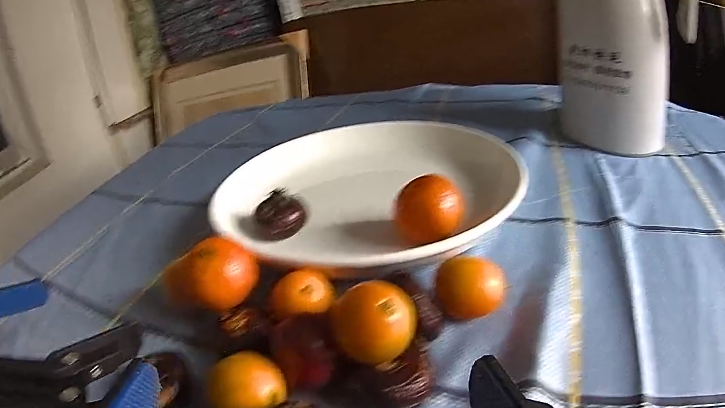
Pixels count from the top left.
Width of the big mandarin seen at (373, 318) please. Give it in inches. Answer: The estimated width of the big mandarin seen at (373, 318) is 1.4in.
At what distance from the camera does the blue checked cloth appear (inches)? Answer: From where the picture was taken, the blue checked cloth is about 8.4in away.
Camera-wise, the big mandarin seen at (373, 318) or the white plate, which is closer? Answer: From the camera's viewpoint, the closer of the big mandarin seen at (373, 318) and the white plate is the big mandarin.
